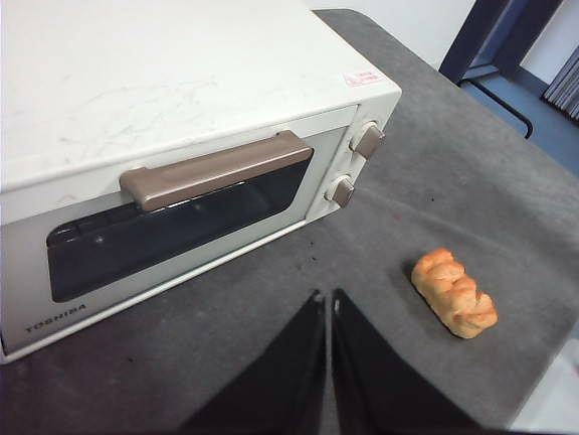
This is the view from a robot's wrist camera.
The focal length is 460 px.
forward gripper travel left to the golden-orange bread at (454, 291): 332 millimeters
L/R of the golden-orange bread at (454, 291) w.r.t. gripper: right
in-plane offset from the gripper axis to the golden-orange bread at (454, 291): right 138 millimeters, down 208 millimeters
